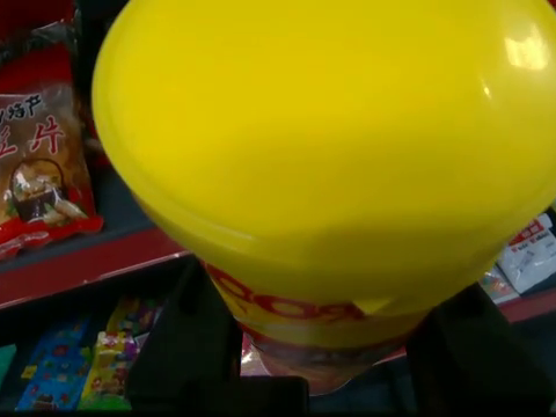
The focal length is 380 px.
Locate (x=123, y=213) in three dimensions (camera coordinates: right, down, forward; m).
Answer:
(-0.174, 0.006, 0.429)

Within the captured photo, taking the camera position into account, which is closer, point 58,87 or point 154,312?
point 58,87

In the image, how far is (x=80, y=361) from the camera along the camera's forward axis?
30.27 inches

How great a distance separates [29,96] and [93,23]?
0.491ft

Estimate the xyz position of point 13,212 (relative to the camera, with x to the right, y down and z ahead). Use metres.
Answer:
(-0.291, 0.005, 0.421)

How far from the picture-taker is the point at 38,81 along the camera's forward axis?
47.2 centimetres

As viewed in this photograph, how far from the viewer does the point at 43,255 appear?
41.0 centimetres

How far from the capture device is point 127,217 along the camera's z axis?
42.2cm

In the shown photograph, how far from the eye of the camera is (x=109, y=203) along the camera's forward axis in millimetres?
450

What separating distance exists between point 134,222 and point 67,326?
0.585m

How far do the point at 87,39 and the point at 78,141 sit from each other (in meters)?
0.177

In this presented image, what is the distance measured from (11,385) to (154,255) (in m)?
0.661

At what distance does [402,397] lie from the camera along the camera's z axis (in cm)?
93.8

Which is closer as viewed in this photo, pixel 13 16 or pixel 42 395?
pixel 13 16

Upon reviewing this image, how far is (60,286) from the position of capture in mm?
410

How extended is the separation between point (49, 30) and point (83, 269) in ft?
1.116

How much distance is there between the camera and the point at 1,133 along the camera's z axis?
1.469ft

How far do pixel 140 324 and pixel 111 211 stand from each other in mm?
446

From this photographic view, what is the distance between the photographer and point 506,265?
68.3cm

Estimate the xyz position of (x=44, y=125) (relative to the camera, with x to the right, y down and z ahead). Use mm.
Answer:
(-273, -97, 448)

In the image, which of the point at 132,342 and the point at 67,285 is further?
the point at 132,342
